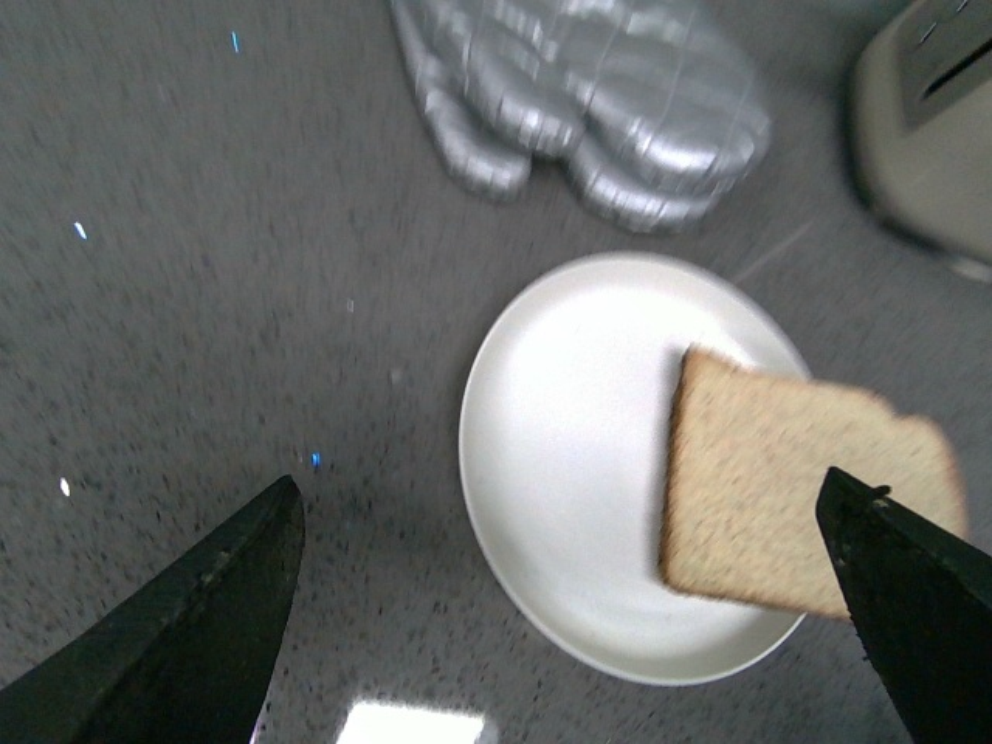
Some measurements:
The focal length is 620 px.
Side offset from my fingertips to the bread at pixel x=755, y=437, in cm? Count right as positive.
11.1
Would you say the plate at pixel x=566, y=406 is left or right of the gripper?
right
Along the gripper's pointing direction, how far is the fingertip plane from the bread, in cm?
15.6
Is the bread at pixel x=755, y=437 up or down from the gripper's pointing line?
down
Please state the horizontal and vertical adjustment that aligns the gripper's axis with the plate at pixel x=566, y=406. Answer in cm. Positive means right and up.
(2.2, -8.5)
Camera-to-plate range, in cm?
28.4
